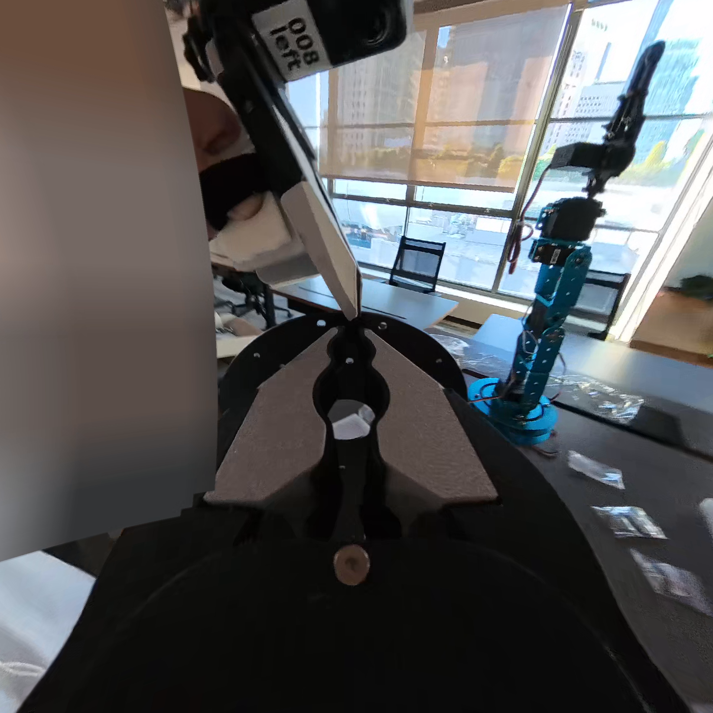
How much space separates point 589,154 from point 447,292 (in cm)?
345.7

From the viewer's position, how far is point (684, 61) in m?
2.161

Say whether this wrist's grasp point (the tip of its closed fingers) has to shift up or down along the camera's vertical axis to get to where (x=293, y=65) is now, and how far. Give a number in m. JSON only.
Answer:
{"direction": "up", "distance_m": 0.159}

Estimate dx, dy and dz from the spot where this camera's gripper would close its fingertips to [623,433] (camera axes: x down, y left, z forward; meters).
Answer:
(0.145, -0.456, 0.357)

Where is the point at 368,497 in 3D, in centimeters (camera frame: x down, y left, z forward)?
(16.8, -1.5, 35.7)

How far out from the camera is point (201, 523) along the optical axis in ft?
0.197

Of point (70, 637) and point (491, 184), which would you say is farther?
point (491, 184)

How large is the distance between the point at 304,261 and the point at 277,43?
0.118 m

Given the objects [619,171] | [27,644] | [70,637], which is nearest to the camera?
[70,637]

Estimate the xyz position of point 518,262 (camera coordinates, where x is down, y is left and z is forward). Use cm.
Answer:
(-102.9, -176.8, 326.9)

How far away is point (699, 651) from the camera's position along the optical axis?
266 mm

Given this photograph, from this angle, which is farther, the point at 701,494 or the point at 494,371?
the point at 494,371

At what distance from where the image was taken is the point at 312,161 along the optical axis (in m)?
0.186

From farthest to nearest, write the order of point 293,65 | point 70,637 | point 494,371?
point 494,371 → point 293,65 → point 70,637

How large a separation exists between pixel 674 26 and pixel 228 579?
3.890m

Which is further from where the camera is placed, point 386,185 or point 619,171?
point 386,185

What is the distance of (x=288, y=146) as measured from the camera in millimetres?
127

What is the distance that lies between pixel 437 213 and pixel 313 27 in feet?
12.501

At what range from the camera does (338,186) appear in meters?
4.056

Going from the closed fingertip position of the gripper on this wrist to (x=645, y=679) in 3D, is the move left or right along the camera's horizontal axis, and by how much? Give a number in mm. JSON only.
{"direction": "right", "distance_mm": 42}

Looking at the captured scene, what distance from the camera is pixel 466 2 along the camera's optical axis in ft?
8.158

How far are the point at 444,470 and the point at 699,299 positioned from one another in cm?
320.6

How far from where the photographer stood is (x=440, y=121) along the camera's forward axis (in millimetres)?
3107

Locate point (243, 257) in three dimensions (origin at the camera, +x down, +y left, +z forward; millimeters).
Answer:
(-50, 57, 152)

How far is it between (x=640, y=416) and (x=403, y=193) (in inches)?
146.28

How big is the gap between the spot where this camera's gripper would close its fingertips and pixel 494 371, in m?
0.583

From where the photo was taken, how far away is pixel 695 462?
464 millimetres
